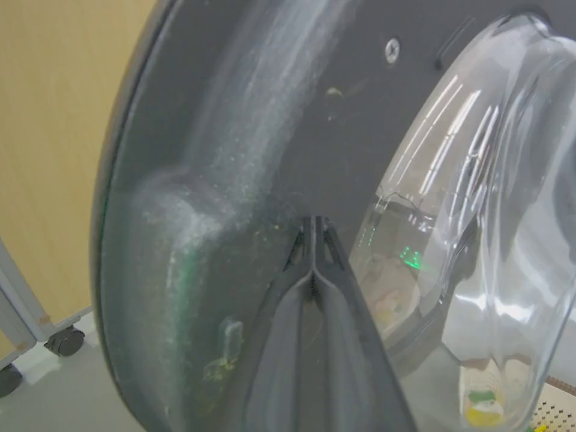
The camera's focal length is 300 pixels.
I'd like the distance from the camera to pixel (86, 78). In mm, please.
Roughly 506 mm.
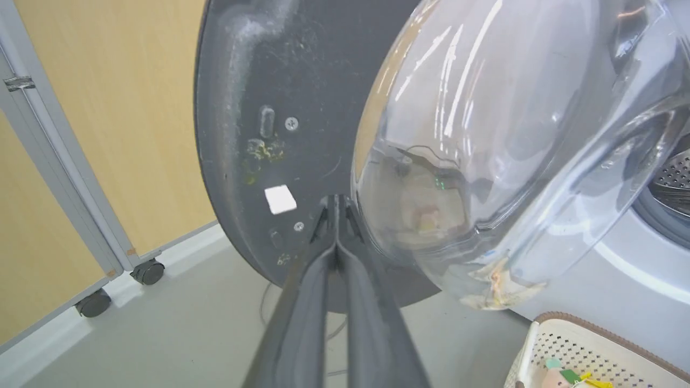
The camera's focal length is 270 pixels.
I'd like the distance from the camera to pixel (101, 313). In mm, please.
Roughly 622 mm.
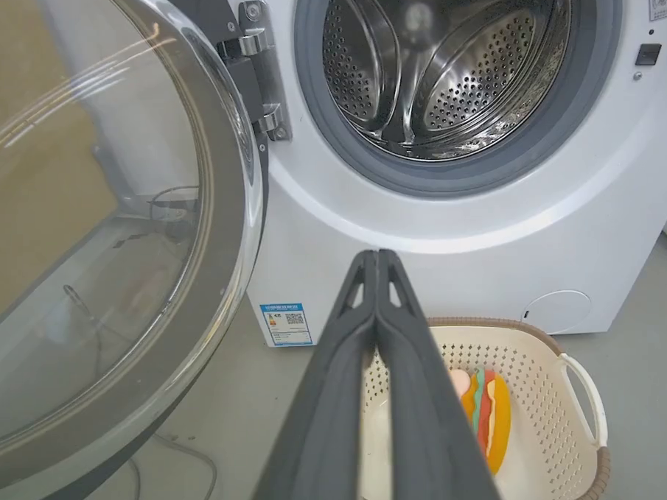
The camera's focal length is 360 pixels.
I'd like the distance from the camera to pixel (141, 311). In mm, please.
Roughly 317 mm.
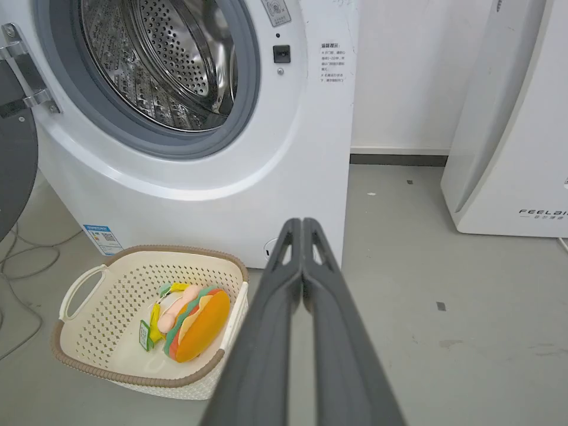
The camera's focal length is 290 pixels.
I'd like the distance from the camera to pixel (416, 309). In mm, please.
Roughly 607 mm.
